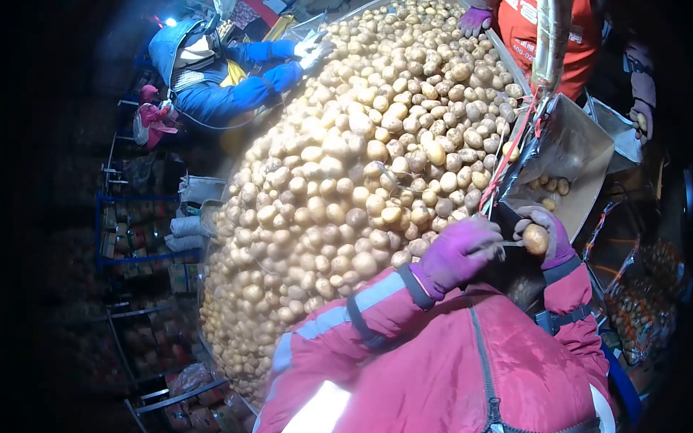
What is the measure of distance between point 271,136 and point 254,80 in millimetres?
212

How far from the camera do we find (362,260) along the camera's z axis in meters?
0.534

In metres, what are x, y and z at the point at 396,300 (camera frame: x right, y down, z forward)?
(0.067, 0.113, 0.282)

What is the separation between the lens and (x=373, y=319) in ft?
0.944

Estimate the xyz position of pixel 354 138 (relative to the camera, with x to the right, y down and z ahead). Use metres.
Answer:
(0.016, -0.177, 0.487)

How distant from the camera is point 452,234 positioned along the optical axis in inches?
11.52

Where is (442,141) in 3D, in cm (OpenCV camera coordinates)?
(22.5, -17.8, 47.1)

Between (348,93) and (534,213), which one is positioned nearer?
(534,213)

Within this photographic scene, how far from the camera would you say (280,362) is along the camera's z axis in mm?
261

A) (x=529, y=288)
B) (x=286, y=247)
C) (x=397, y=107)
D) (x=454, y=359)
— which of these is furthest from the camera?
(x=529, y=288)

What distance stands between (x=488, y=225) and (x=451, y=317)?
0.494 feet

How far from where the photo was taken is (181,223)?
2438 mm

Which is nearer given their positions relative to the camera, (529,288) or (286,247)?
(286,247)

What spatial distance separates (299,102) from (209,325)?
0.998 m

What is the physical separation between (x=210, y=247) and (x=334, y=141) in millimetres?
934

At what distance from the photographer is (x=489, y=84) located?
458 millimetres

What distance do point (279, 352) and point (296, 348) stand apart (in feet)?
0.092

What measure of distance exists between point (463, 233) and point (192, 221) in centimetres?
322.4

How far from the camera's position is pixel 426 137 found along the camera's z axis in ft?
1.598

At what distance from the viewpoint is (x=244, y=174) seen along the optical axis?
2.028ft

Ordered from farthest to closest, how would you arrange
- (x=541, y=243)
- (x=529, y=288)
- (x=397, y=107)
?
1. (x=529, y=288)
2. (x=397, y=107)
3. (x=541, y=243)

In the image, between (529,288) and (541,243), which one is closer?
(541,243)

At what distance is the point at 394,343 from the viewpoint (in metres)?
0.294
